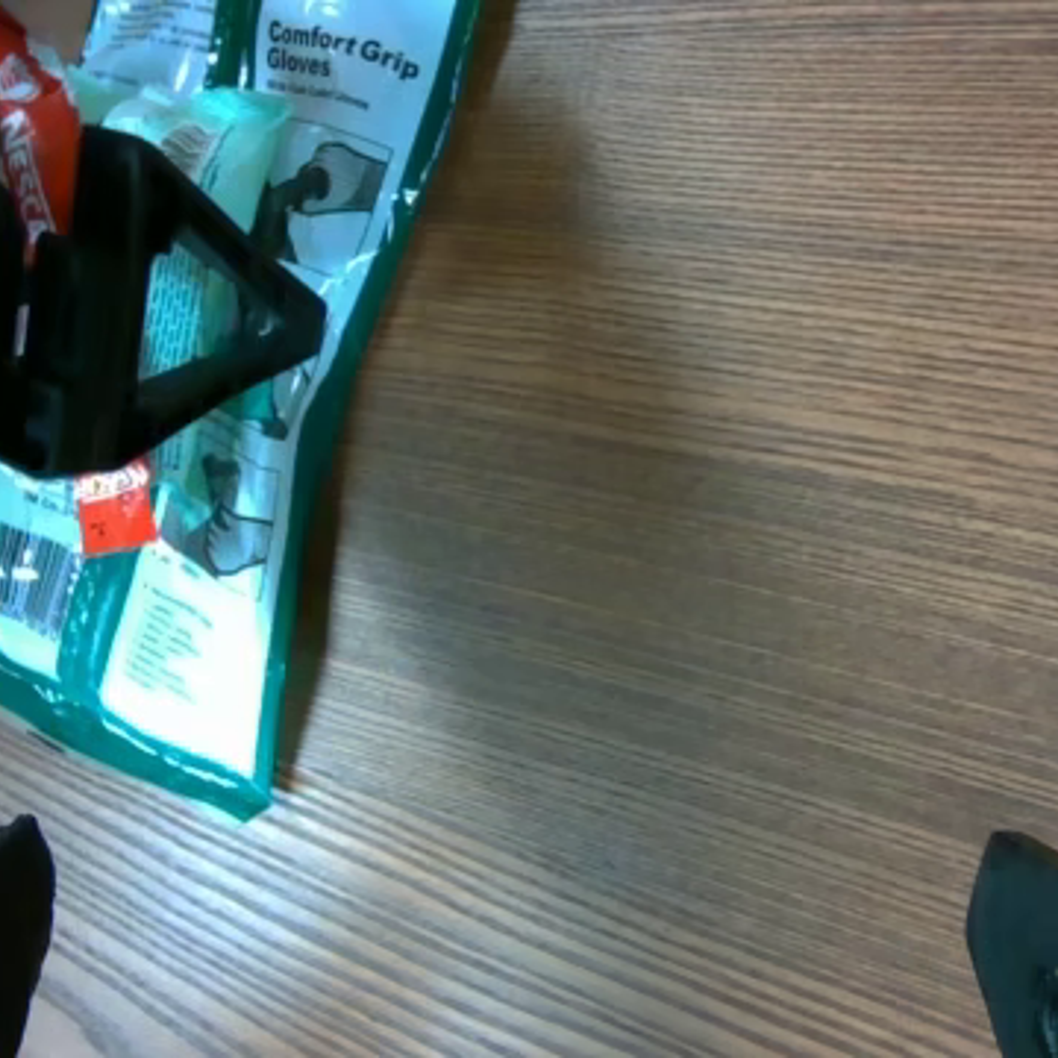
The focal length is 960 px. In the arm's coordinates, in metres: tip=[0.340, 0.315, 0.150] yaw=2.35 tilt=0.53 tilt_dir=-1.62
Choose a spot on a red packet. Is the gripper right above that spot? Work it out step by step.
Red packet: pixel (119, 509)
Going straight down, the gripper lands at: (744, 640)
Error right in the picture ≈ -0.163 m
Error up in the picture ≈ 0.032 m
Picture right, in the arm's axes = (cos(yaw), sin(yaw)) = (cos(2.35), sin(2.35)) = (-0.703, 0.711)
Picture up, in the arm's axes = (-sin(yaw), cos(yaw)) = (-0.711, -0.703)
Move = error right * picture right + error up * picture up = -0.163 * (-0.703, 0.711) + 0.032 * (-0.711, -0.703) = (0.092, -0.138) m
Goal = tip + move = (0.340, 0.315) + (0.092, -0.138) = (0.432, 0.177) m
Length of the move = sqrt(0.092^2 + (-0.138)^2) = 0.166 m
Lined up (within 0.02 m)? 0.166 >= 0.02, so no
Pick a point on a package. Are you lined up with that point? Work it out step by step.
Package: pixel (124, 645)
Going straight down, the gripper lands at: (744, 640)
Error right in the picture ≈ -0.192 m
Error up in the picture ≈ -0.012 m
Picture right, in the arm's axes = (cos(yaw), sin(yaw)) = (cos(2.35), sin(2.35)) = (-0.703, 0.711)
Picture up, in the arm's axes = (-sin(yaw), cos(yaw)) = (-0.711, -0.703)
Move = error right * picture right + error up * picture up = -0.192 * (-0.703, 0.711) + (-0.012) * (-0.711, -0.703) = (0.144, -0.128) m
Goal = tip + move = (0.340, 0.315) + (0.144, -0.128) = (0.484, 0.187) m
Length of the move = sqrt(0.144^2 + (-0.128)^2) = 0.193 m
Lined up (within 0.02 m)? 0.193 >= 0.02, so no
